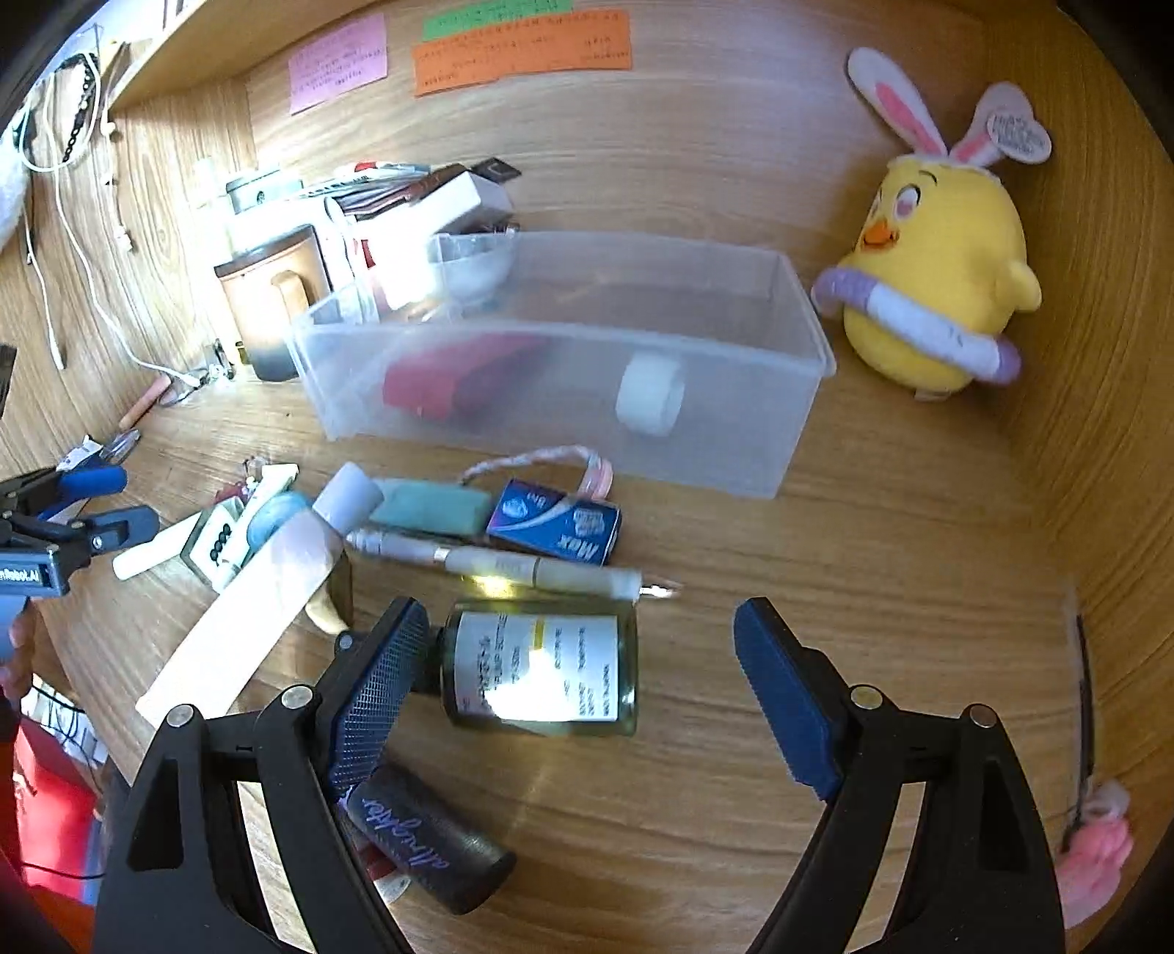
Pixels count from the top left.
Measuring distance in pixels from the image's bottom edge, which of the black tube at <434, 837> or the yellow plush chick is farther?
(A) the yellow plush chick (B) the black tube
A
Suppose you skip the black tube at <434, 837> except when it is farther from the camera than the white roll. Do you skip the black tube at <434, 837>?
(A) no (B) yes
B
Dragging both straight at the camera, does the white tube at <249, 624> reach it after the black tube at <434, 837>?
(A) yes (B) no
A
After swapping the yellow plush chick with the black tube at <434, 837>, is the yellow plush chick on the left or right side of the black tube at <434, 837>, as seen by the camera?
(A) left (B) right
A
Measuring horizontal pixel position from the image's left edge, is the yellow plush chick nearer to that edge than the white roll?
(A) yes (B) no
B
